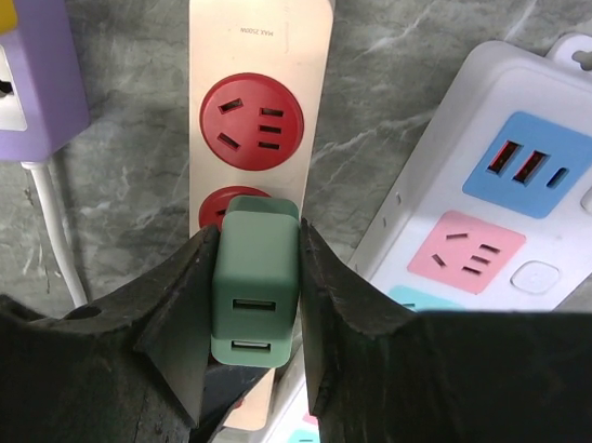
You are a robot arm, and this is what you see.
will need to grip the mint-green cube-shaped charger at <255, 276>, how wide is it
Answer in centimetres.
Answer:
2.5 cm
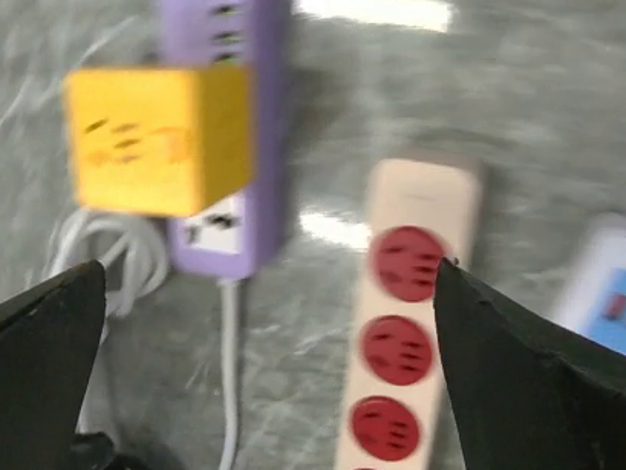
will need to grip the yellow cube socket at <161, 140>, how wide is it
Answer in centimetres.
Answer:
8.1 cm
